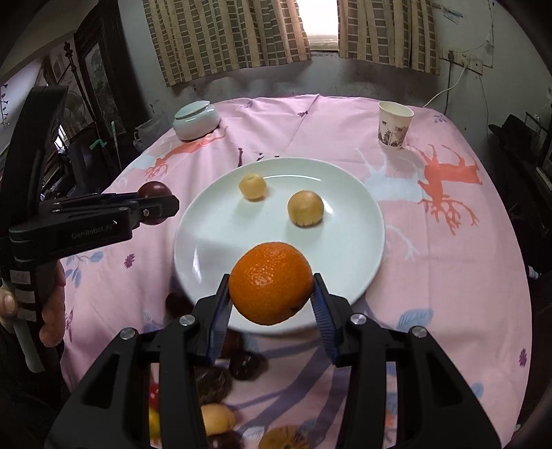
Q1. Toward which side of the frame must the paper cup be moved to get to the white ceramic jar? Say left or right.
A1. left

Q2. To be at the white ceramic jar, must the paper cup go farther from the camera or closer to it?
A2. farther

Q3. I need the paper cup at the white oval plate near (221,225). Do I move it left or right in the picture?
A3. left

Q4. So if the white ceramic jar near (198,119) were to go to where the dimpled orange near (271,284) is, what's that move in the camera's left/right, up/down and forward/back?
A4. right 198 mm / down 310 mm / back 392 mm

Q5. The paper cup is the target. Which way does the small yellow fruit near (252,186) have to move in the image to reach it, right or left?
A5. right

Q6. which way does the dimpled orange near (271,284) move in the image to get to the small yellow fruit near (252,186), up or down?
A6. up

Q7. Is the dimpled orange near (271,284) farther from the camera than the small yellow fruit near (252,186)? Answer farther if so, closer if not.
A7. closer

